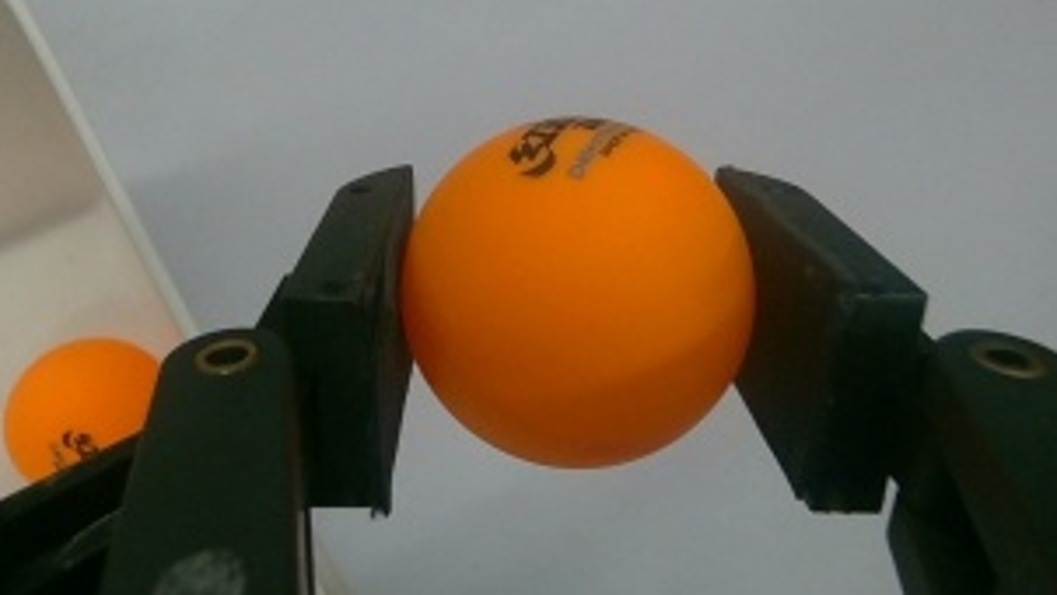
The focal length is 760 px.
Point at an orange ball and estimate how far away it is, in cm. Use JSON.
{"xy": [575, 292], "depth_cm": 7.8}
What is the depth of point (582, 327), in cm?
7.8
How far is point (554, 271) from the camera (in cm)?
7.9
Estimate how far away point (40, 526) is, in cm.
6.4
